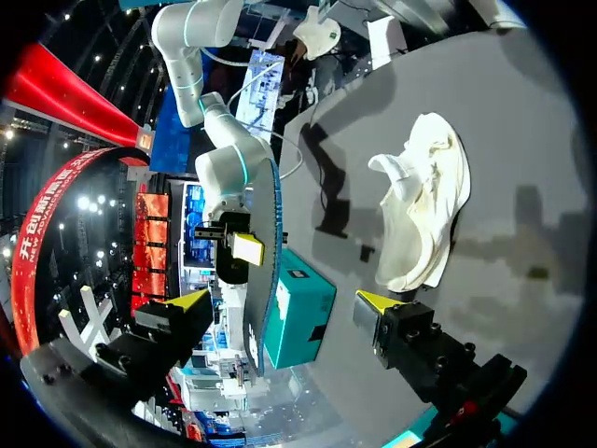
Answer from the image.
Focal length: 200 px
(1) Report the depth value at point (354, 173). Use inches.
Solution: Roughly 18.9 in from the viewpoint.
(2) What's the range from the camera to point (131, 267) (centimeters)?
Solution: Close to 518.2 cm.
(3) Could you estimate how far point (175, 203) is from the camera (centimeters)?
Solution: I'd say 592.3 cm.
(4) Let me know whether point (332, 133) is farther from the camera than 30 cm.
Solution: yes
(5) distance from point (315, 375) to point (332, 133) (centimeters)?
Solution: Around 81.6 cm, point to point.
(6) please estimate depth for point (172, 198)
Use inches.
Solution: It's roughly 230.0 in from the lens.
